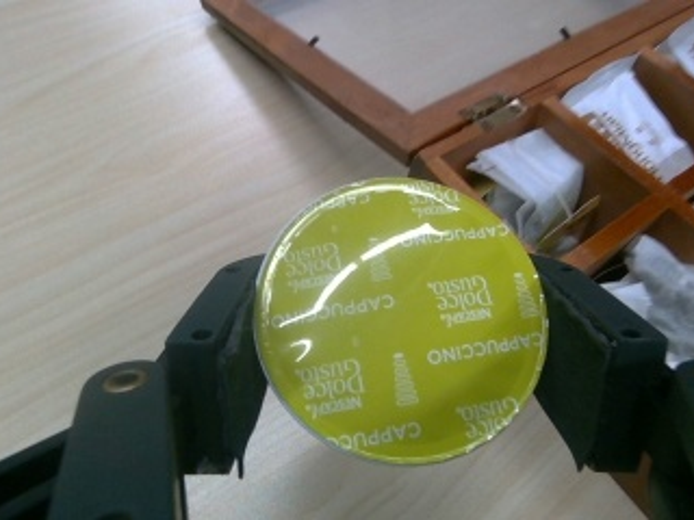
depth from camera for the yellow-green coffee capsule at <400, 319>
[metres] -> 0.086 metres from the camera.
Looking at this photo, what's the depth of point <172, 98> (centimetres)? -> The depth is 25.3 centimetres.
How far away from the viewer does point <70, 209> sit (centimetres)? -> The depth is 21.4 centimetres.
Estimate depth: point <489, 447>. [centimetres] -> Around 17.0 centimetres.
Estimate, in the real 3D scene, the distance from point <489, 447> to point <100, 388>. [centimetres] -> About 14.5 centimetres, straight-line.
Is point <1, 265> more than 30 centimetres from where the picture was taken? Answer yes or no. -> no
